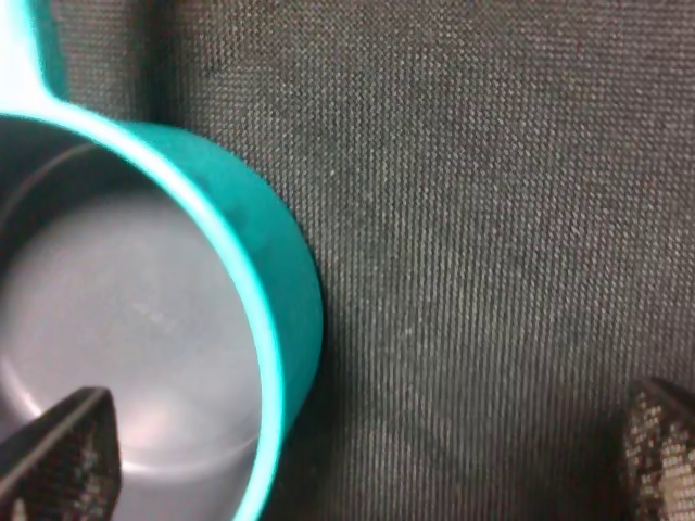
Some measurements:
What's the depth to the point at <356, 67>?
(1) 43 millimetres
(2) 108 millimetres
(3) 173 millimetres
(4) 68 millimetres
3
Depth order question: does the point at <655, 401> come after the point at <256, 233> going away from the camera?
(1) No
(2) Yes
1
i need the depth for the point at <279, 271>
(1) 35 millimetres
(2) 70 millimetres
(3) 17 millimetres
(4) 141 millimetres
4
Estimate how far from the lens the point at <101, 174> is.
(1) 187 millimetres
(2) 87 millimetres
1
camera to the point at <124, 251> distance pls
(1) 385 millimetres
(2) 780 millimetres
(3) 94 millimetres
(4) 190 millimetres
4
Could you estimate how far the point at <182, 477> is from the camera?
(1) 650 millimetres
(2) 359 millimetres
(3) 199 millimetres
3
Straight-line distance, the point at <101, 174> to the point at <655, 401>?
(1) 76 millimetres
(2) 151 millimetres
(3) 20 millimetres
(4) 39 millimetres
2
